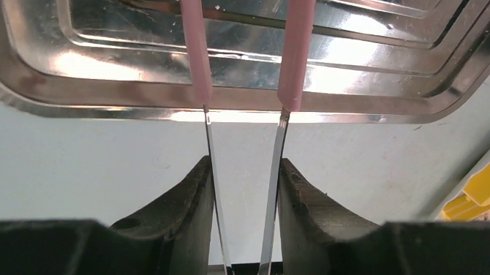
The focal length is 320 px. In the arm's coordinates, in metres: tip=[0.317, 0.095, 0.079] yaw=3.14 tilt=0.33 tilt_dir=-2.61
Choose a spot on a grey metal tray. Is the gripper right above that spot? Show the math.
Grey metal tray: at (62, 20)
Where the gripper would land: (218, 83)
Error right in the picture ≈ -0.072 m
Error up in the picture ≈ 0.051 m
Picture right, in the arm's axes = (cos(yaw), sin(yaw)) = (cos(3.14), sin(3.14)) = (-1.000, 0.002)
Picture up, in the arm's axes = (-sin(yaw), cos(yaw)) = (-0.002, -1.000)
Move = error right · picture right + error up · picture up = -0.072 · (-1.000, 0.002) + 0.051 · (-0.002, -1.000) = (0.072, -0.051) m
Target = tip + move = (0.317, 0.095) + (0.072, -0.051) = (0.389, 0.044) m
Distance to move = √(0.072² + (-0.051)²) = 0.088 m
Lined up (within 0.02 m)? 0.088 ≥ 0.02, so no
